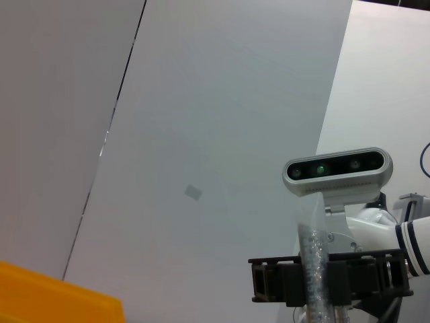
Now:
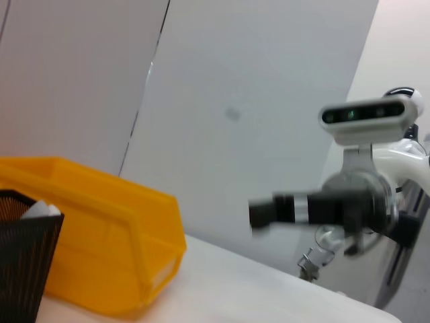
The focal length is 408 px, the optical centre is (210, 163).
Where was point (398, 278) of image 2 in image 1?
out of view
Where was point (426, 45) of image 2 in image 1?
[383, 117]
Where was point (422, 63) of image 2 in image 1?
[382, 134]
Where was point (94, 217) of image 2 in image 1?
out of view
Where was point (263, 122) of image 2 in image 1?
[226, 199]
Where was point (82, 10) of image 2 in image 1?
[18, 88]
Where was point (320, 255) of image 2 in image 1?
out of view
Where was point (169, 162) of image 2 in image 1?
[124, 249]
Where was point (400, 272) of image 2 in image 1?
out of view
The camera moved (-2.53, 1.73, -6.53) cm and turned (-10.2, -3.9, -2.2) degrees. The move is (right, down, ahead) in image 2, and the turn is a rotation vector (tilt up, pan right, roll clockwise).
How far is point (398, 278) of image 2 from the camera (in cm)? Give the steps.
Match in image 1: out of view, so can't triangulate
Depth ~ 193.0 cm
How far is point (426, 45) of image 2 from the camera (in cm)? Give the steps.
Match in image 1: (383, 117)
Lens distortion: small
Without the rotation = (383, 117) rotated by (10.2, 3.9, 2.2) degrees = (427, 46)
Parallax in x = 427 - 426 = 1 px, too small to triangulate
Depth ~ 233.0 cm
